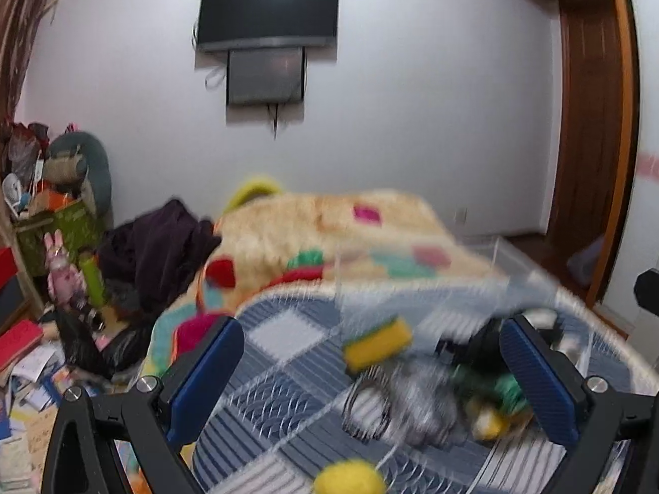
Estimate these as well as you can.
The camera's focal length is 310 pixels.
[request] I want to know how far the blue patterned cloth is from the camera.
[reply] 214 mm
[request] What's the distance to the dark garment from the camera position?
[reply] 640 mm
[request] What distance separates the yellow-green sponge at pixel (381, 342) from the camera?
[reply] 268 mm
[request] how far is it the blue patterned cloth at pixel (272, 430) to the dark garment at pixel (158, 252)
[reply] 630 mm
